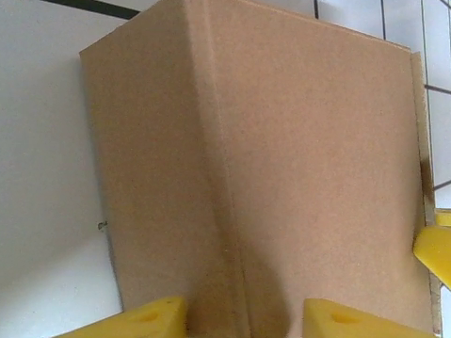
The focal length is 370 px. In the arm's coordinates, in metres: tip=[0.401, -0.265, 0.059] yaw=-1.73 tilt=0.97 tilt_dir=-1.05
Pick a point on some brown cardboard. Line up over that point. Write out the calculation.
Brown cardboard: at (255, 131)
Spot straight below the gripper: (243, 315)
Offset right in the image ≈ -0.004 m
Offset up in the image ≈ 0.046 m
Image right, in the arm's axes = (cos(yaw), sin(yaw)) = (cos(-1.73), sin(-1.73)) = (-0.159, -0.987)
Image up, in the arm's axes = (-sin(yaw), cos(yaw)) = (0.987, -0.159)
Move = offset right × image right + offset up × image up = -0.004 × (-0.159, -0.987) + 0.046 × (0.987, -0.159) = (0.046, -0.003) m
Target = tip + move = (0.401, -0.265) + (0.046, -0.003) = (0.447, -0.268) m
Length of the move = √(0.046² + (-0.003)²) = 0.046 m
Lined up already (within 0.02 m)? 0.046 ≥ 0.02, so no
